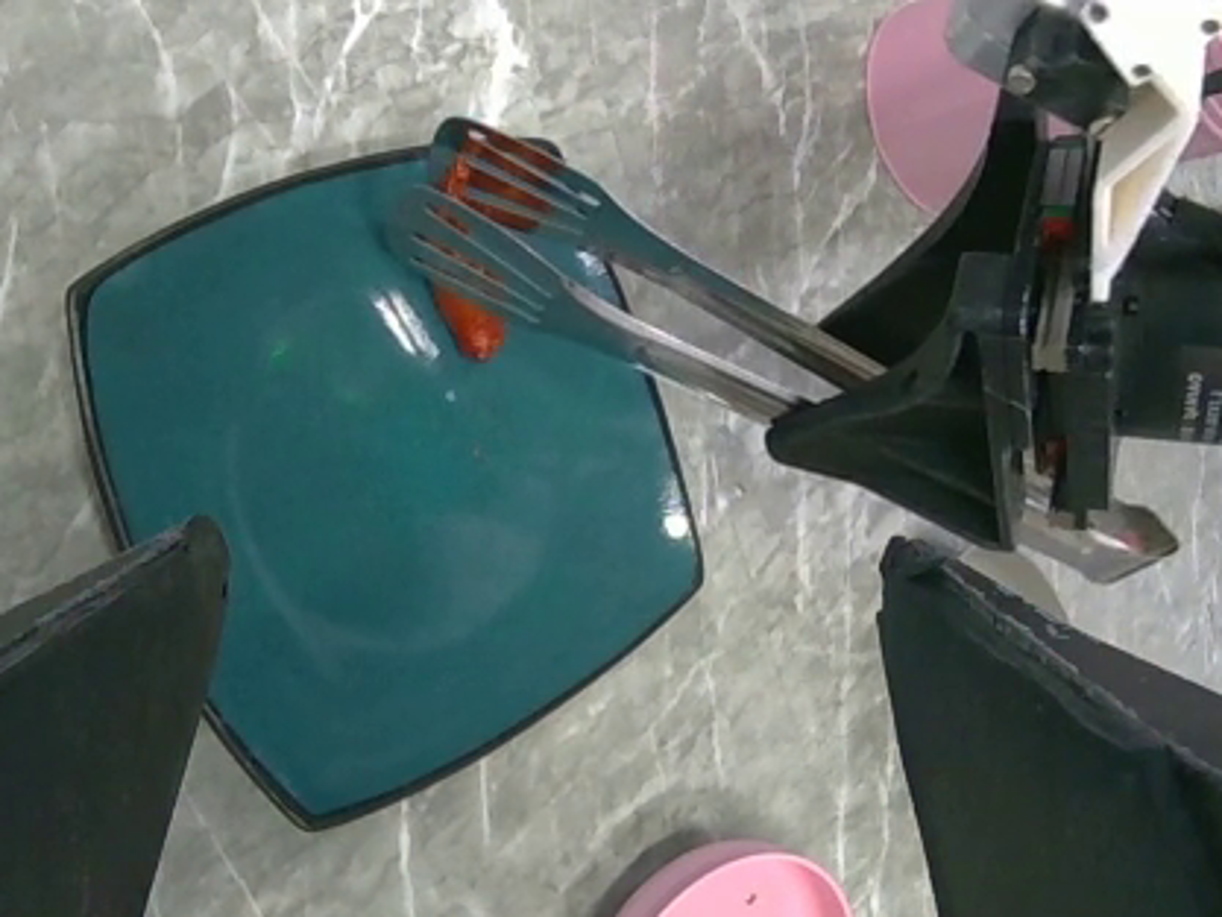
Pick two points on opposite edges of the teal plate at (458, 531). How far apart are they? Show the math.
Real size ≈ 18.8 cm
Opposite edges: (243, 193), (523, 728)
Size in the image = sqrt((523 - 243)^2 + (728 - 193)^2) = 604 px
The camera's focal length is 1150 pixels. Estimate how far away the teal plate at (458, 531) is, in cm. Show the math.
Depth = focal length * real size / size in the image = 1150 * 18.8 / 604 = 35.8 cm
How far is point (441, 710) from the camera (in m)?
0.36
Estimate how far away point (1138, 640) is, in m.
0.62
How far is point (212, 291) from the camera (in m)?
0.32
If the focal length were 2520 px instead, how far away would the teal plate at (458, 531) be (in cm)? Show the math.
Depth = focal length * real size / size in the image = 2520 * 18.8 / 604 = 78.4 cm
